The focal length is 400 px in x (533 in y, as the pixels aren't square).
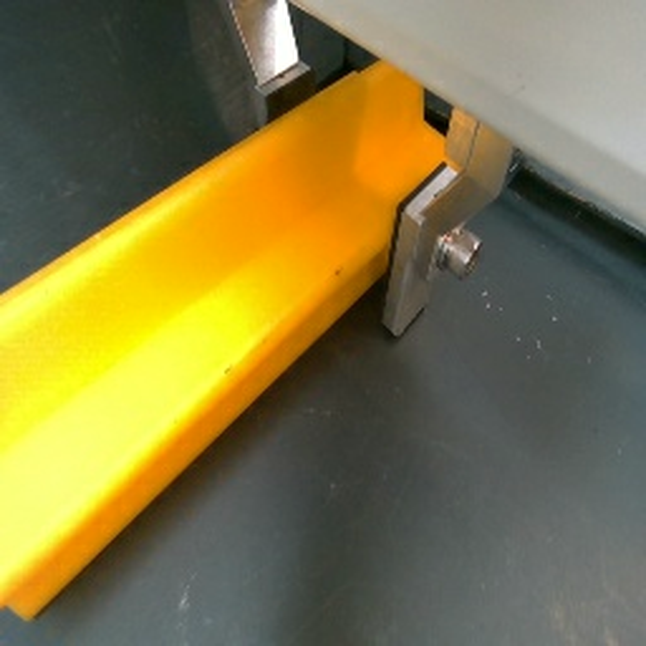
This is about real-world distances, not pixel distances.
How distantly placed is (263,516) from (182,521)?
22mm

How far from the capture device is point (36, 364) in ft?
0.318

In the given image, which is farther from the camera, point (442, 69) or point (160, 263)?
point (160, 263)

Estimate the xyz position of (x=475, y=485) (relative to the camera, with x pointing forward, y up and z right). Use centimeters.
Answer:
(11.4, -3.5, 4.6)

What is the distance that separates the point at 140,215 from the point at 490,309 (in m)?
0.119

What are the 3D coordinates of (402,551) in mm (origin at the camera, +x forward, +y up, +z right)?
(105, -45, 23)

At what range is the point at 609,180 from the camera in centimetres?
5.8

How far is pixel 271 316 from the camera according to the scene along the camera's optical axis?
11.8cm

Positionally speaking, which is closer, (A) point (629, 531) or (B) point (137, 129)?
(A) point (629, 531)

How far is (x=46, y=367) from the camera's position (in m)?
0.098

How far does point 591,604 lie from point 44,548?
0.135m

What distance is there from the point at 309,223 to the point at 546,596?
10.5cm

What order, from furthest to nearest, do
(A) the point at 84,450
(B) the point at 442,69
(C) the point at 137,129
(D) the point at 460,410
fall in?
(C) the point at 137,129, (D) the point at 460,410, (A) the point at 84,450, (B) the point at 442,69

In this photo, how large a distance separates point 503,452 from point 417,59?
89 millimetres

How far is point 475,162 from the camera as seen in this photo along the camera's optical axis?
11.0cm

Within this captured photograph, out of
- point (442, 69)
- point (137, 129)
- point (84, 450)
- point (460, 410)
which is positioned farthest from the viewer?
point (137, 129)

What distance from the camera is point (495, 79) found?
64mm

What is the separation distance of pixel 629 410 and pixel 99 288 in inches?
6.37

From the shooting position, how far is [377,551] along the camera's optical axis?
10.5 cm

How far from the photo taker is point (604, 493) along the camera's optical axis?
0.373 feet

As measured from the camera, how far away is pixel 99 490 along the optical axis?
0.096m

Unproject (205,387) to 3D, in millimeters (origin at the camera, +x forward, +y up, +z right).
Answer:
(108, -13, -30)

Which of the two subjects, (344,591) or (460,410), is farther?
(460,410)
